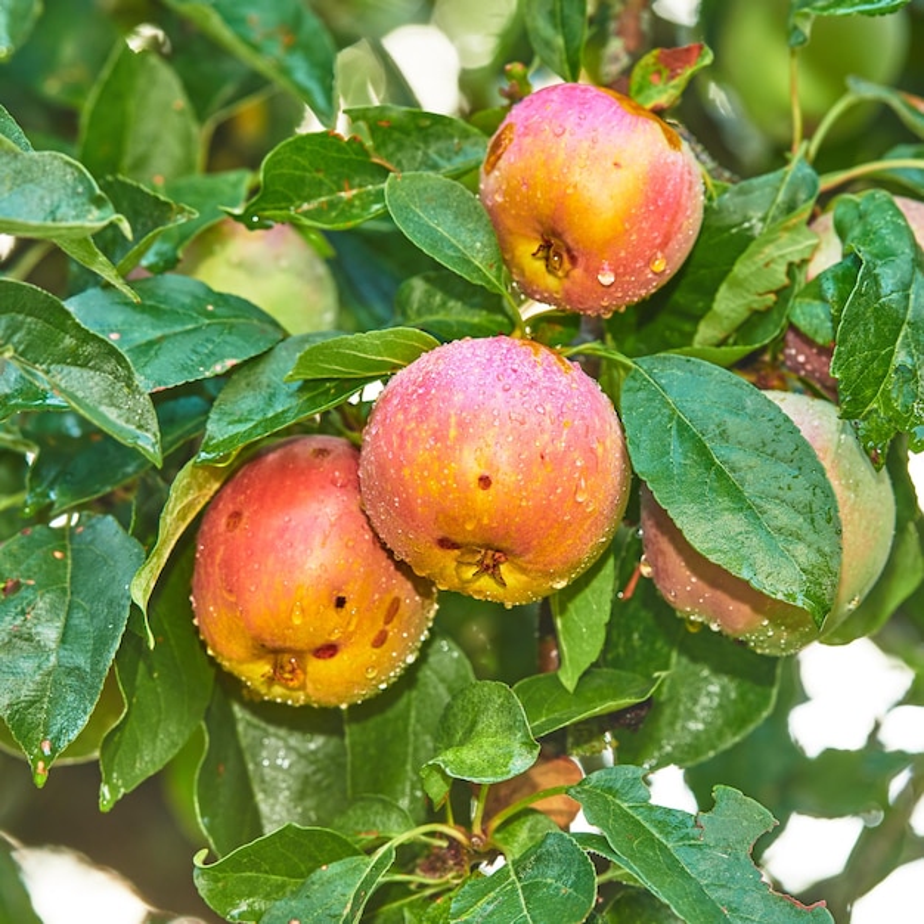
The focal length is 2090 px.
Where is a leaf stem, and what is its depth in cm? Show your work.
Pixel: (794, 101)
Endpoints: (793, 47), (794, 155)
Size in the image = sqrt((794 - 793)^2 + (155 - 47)^2) = 108 px
Real size ≈ 3.3 cm
Distance from the camera = focal length * real size / size in the image = 2090 * 3.3 / 108 = 63.9 cm
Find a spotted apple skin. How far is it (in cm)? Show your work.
Pixel: (493, 470)
Endpoints: (378, 399), (611, 535)
Size in the image = sqrt((611 - 378)^2 + (535 - 399)^2) = 270 px
Real size ≈ 6.6 cm
Distance from the camera = focal length * real size / size in the image = 2090 * 6.6 / 270 = 51.1 cm
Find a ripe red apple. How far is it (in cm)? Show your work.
Pixel: (304, 580)
Endpoints: (257, 456), (349, 701)
Size in the image = sqrt((349 - 257)^2 + (701 - 456)^2) = 262 px
Real size ≈ 6.8 cm
Distance from the camera = focal length * real size / size in the image = 2090 * 6.8 / 262 = 54.2 cm
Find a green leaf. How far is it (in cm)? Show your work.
Pixel: (734, 477)
Endpoints: (639, 362), (831, 598)
Size in the image = sqrt((831 - 639)^2 + (598 - 362)^2) = 304 px
Real size ≈ 7.5 cm
Distance from the camera = focal length * real size / size in the image = 2090 * 7.5 / 304 = 51.6 cm
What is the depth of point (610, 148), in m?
0.54
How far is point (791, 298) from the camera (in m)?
0.57
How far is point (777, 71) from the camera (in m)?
0.86
